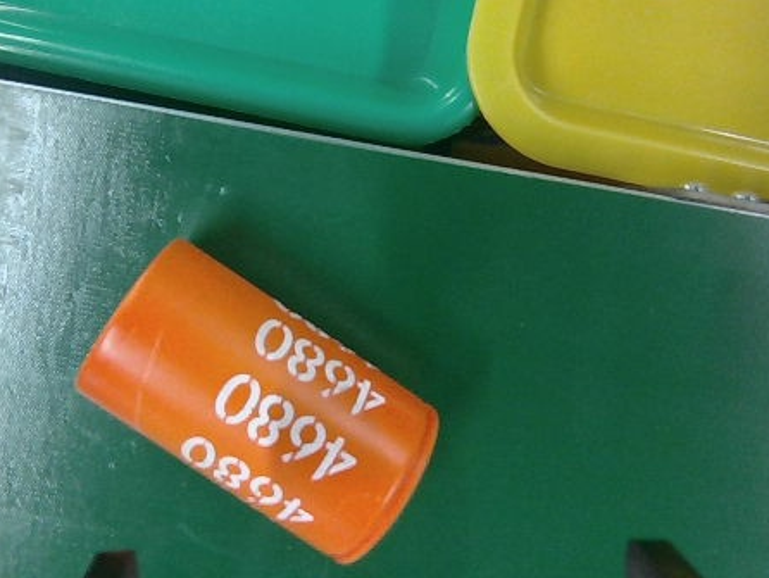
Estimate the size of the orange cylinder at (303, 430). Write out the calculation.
Physical size ~ 8.1 cm
Opposite edges: (118, 307), (407, 499)
Apparent size = sqrt((407 - 118)**2 + (499 - 307)**2) = 347 px
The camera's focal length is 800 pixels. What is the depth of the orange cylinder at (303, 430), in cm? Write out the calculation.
Distance = focal length * physical size / apparent size = 800 * 8.1 / 347 = 18.7 cm
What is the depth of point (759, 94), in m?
0.28
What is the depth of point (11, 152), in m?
0.21
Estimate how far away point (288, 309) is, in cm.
21.9
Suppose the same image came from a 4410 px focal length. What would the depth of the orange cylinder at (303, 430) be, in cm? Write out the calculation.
Distance = focal length * physical size / apparent size = 4410 * 8.1 / 347 = 102.9 cm
